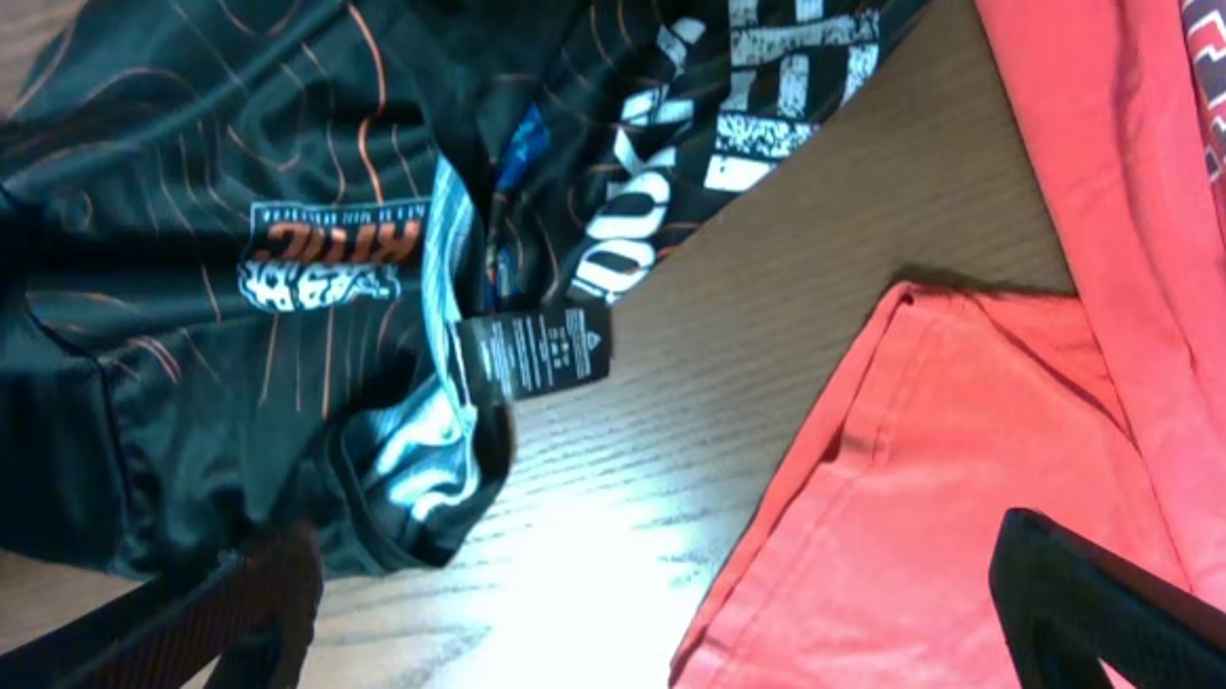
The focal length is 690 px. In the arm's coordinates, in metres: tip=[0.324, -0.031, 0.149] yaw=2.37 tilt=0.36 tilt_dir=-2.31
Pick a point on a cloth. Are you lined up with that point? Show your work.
Cloth: pixel (350, 142)
Spot straight below the gripper: (659, 377)
Gap right in the picture ≈ -0.111 m
Gap up in the picture ≈ 0.086 m
Picture right, in the arm's axes = (cos(yaw), sin(yaw)) = (cos(2.37), sin(2.37)) = (-0.717, 0.697)
Picture up, in the arm's axes = (-sin(yaw), cos(yaw)) = (-0.697, -0.717)
Move = gap right × picture right + gap up × picture up = -0.111 × (-0.717, 0.697) + 0.086 × (-0.697, -0.717) = (0.020, -0.139) m
Target = tip + move = (0.324, -0.031) + (0.020, -0.139) = (0.344, -0.170) m
Length of the move = √(0.020² + (-0.139)²) = 0.140 m
Lined up (within 0.02 m)? 0.140 ≥ 0.02, so no
